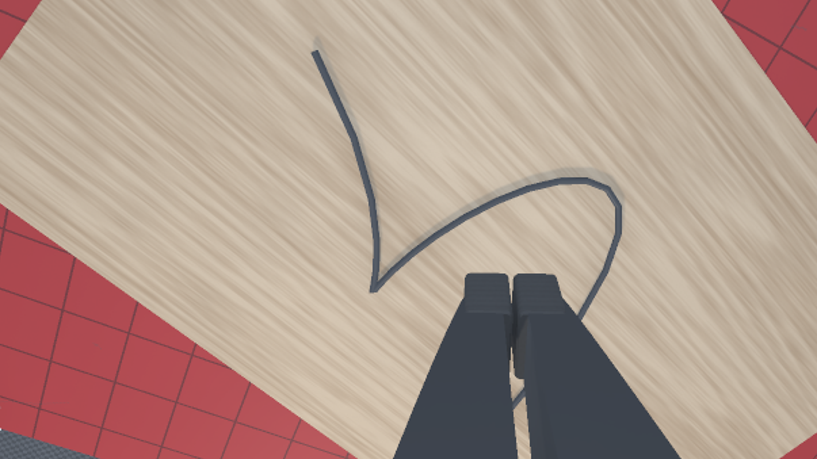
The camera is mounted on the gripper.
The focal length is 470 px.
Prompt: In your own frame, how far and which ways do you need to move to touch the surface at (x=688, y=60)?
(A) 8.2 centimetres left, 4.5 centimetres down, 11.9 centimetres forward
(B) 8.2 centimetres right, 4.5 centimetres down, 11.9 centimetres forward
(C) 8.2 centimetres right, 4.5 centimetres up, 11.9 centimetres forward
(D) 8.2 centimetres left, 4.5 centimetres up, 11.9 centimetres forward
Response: C

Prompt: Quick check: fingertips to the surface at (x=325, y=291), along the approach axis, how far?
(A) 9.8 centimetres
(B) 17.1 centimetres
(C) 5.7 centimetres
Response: A

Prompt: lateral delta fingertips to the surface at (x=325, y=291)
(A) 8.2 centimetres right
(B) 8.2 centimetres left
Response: B

